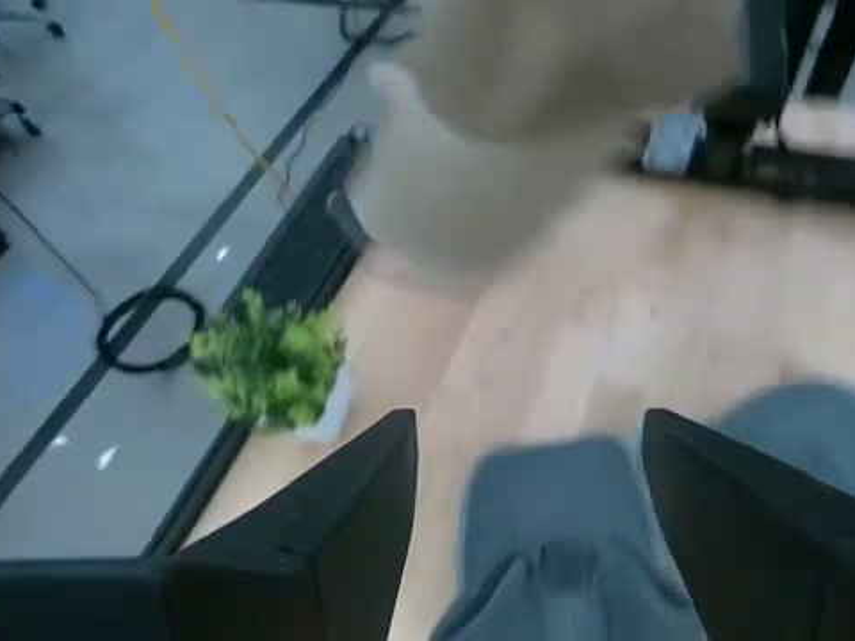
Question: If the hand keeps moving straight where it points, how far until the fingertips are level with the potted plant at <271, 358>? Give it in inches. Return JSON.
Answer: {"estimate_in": 12.4}

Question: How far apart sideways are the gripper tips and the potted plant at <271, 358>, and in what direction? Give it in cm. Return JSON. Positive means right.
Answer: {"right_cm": -16.5}

